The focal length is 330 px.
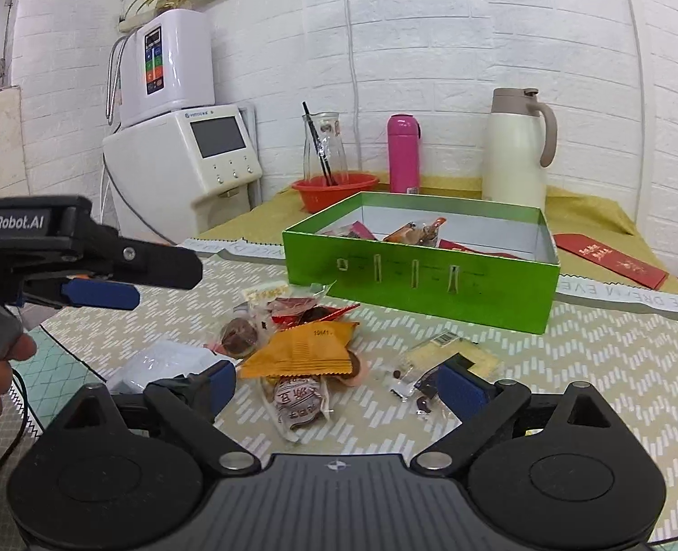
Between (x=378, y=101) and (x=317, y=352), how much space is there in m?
0.652

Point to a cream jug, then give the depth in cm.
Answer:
(518, 154), 50.8 cm

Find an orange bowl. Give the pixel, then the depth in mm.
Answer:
(334,189), 619 mm

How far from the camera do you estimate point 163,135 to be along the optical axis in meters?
0.671

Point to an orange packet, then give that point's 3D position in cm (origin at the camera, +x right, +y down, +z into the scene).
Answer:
(305, 350), at (-2.2, 4.9, 21.4)

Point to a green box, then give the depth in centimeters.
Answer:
[418, 284], 30.4 centimeters

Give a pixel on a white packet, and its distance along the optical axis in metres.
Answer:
[164, 362], 0.227 metres

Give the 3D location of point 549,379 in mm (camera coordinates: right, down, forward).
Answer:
(161, 79, 214)

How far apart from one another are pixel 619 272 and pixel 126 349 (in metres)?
0.616

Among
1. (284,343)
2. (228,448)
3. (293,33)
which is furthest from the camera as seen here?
(293,33)

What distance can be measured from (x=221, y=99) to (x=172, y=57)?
0.239 meters

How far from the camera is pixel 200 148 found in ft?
2.247

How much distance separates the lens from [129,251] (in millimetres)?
117

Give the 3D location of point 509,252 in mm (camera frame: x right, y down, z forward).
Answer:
(240, -34, 435)

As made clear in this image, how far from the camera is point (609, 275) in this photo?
0.351 m

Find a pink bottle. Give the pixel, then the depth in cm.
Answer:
(403, 154), 63.2 cm

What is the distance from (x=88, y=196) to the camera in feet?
2.787

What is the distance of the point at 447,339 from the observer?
25.6 cm

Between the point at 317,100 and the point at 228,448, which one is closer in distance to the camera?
the point at 228,448

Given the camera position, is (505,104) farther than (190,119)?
No

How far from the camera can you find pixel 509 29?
49.2 cm

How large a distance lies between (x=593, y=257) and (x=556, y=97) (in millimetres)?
360

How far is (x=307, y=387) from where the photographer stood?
0.653 ft
